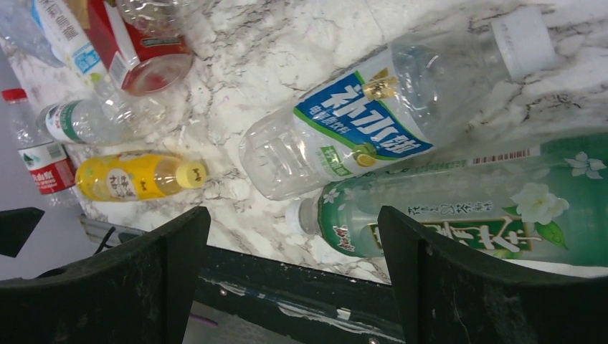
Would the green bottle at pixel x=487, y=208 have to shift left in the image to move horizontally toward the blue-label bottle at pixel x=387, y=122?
yes
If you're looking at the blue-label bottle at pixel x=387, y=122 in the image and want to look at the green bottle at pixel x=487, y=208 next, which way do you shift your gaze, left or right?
right
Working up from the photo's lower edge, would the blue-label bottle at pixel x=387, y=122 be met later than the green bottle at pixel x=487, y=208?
yes
